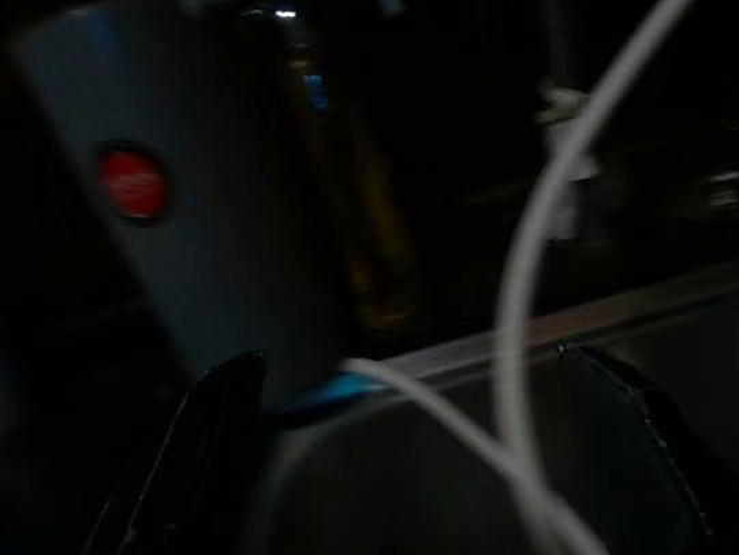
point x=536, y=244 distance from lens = 10.3 in.
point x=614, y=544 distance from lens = 3.3 in.
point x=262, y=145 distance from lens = 12.5 in.
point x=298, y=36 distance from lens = 13.3 in.
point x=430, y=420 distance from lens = 14.7 in.
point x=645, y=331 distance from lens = 14.2 in.
